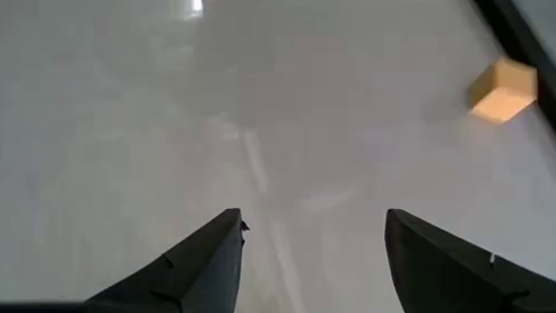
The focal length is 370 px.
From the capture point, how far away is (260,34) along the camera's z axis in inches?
11.60

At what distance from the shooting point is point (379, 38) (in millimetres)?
315

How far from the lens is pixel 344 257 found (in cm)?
22.4

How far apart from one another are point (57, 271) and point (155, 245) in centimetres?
5.2

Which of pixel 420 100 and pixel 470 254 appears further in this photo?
pixel 420 100

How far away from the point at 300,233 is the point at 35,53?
21.8 cm

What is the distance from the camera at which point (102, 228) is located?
20.8cm

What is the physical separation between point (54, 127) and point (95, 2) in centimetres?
11.1

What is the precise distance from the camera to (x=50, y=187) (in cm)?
21.3

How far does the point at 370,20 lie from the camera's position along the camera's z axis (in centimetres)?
32.3

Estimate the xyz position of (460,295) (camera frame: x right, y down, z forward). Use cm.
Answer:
(3.5, 2.7, 7.0)

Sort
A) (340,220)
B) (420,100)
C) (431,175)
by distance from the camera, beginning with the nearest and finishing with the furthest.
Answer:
(340,220), (431,175), (420,100)

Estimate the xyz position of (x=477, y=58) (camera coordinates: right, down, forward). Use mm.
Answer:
(175, -86, 325)

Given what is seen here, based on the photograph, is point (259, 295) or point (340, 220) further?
point (340, 220)

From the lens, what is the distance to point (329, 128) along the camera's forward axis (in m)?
0.27

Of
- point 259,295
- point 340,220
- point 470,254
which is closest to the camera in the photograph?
point 470,254

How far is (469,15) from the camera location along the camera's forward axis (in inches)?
13.79

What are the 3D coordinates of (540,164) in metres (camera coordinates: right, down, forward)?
(0.203, 0.006, 0.284)

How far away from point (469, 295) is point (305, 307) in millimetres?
154

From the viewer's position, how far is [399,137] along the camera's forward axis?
0.27 m

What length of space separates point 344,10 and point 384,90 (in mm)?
87

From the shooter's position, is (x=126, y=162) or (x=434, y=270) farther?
(x=126, y=162)

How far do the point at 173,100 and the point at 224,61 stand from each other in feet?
0.17
